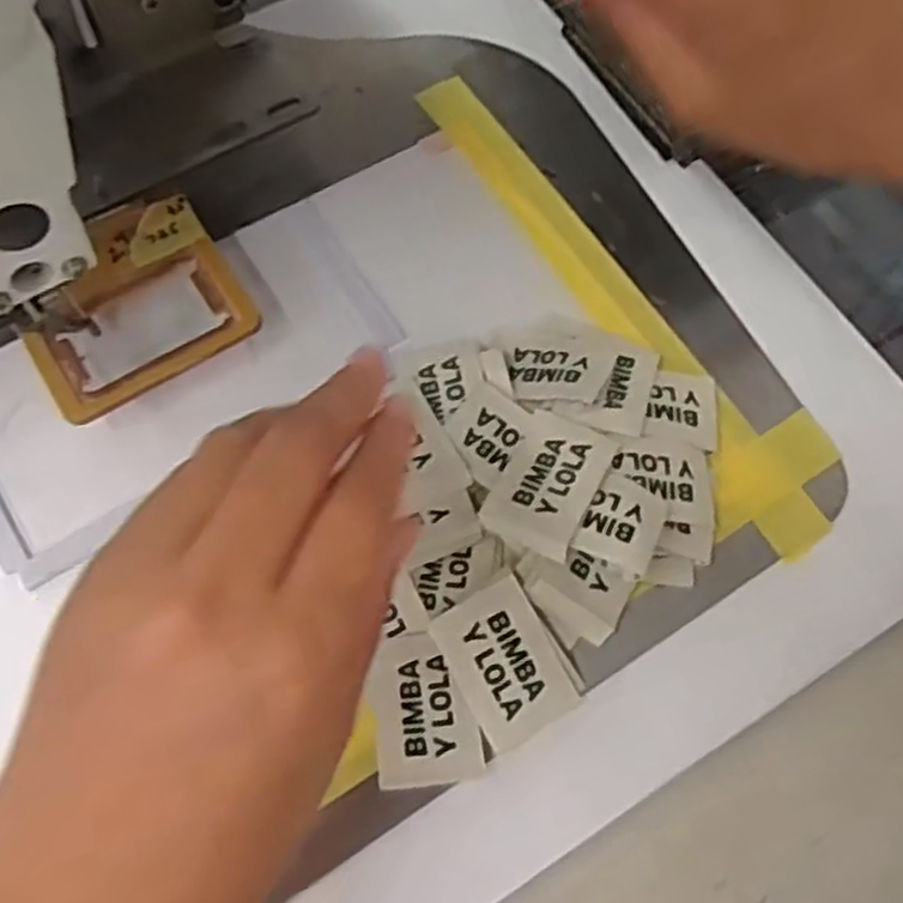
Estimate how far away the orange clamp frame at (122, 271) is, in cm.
34.0
